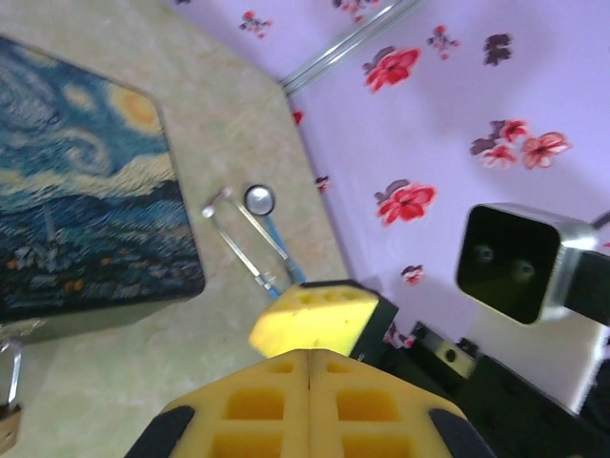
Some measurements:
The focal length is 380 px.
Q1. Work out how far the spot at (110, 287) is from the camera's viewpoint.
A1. 21.8 centimeters

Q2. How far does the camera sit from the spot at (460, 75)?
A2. 68.9 centimeters

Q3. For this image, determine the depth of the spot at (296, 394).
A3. 6.7 centimeters

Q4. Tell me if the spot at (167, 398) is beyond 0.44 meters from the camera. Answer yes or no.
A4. no

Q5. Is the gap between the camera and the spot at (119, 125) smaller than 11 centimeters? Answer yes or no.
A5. no

